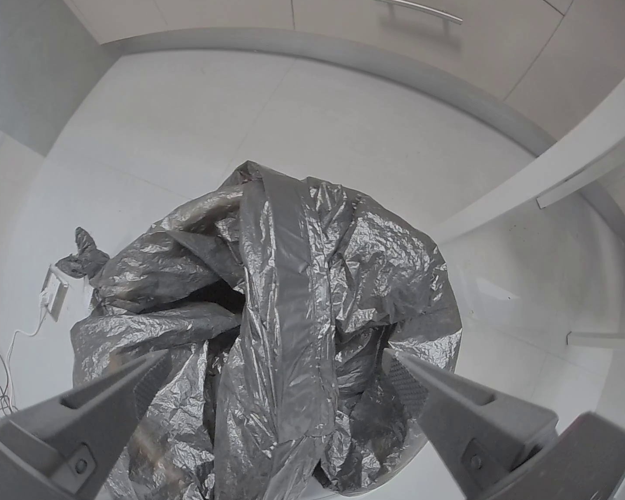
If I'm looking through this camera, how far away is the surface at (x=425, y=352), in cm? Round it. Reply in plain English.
Looking through the camera, the surface at (x=425, y=352) is about 12 cm away.
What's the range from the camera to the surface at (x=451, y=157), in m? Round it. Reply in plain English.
The camera is separated from the surface at (x=451, y=157) by 0.43 m.
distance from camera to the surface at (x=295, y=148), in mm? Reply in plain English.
Along the camera's viewing axis, the surface at (x=295, y=148) is 423 mm out.
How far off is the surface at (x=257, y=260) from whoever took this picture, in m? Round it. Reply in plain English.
Relative to the camera, the surface at (x=257, y=260) sits at a depth of 0.10 m.
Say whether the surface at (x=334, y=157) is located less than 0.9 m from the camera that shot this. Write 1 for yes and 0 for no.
1
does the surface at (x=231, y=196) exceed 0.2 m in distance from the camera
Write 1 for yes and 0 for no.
0
